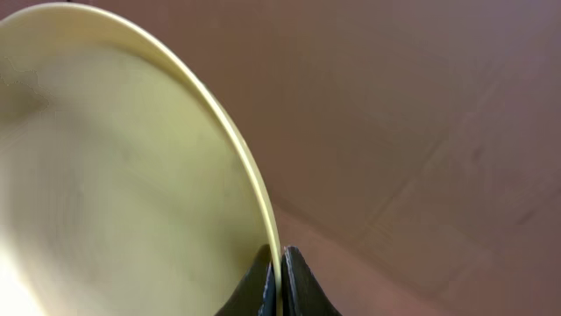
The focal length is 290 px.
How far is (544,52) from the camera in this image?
11.59 inches

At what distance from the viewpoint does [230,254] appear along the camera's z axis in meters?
0.11

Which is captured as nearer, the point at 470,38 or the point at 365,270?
the point at 470,38

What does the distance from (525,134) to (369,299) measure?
11.40 inches

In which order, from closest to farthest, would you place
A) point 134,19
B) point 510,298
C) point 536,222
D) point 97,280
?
point 97,280 → point 536,222 → point 510,298 → point 134,19

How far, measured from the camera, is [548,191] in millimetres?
346

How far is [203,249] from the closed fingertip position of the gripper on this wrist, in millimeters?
35

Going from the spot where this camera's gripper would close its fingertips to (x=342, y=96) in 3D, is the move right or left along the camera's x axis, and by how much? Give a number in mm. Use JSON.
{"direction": "right", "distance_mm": 91}

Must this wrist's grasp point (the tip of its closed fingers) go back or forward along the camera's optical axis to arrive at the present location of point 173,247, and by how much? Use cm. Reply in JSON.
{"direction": "forward", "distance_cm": 2.4}

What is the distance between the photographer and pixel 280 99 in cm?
44.2

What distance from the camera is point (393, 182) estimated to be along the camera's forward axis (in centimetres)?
42.3

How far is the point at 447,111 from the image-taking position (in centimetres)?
35.4

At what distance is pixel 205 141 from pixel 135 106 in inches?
1.35

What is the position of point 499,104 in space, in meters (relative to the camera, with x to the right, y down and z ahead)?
(0.259, -0.061, 0.329)

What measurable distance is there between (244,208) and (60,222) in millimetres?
100

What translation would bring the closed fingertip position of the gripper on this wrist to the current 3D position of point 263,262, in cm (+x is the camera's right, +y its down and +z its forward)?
(-0.4, -0.6, -1.7)

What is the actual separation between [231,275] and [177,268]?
0.086 ft

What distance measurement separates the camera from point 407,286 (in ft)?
1.46

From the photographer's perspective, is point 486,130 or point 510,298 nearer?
point 486,130

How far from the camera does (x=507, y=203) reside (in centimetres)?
37.0

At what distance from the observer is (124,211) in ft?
0.41

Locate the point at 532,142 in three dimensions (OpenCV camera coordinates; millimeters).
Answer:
(300, -17, 331)

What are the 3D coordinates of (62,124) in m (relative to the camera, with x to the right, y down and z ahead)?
(-0.096, -0.015, 0.126)

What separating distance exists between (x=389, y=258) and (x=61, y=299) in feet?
1.52

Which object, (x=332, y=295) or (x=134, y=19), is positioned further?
(x=134, y=19)

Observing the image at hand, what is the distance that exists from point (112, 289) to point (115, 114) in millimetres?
81

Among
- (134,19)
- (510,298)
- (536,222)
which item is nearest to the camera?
(536,222)
